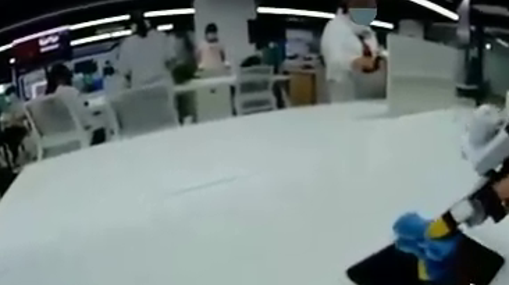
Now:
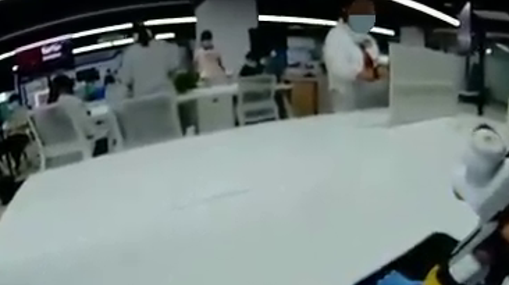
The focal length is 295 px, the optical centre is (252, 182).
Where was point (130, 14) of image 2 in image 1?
[127, 6]
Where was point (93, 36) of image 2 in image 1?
[91, 28]
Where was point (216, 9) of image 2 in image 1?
[214, 0]
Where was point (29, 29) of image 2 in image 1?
[27, 21]
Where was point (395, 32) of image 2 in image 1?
[394, 25]
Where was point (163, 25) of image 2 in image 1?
[161, 17]
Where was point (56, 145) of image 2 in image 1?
[53, 135]
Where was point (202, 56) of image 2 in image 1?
[205, 49]
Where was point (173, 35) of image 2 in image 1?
[171, 26]
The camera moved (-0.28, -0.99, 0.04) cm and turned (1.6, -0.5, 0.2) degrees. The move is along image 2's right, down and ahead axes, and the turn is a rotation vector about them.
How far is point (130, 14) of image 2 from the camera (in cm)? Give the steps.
Same point in image 1: (127, 6)
Lens distortion: too large to triangulate
Depth ≈ 470.6 cm
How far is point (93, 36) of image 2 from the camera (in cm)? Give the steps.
Same point in image 1: (91, 28)
Lens distortion: too large to triangulate
Depth ≈ 465.3 cm
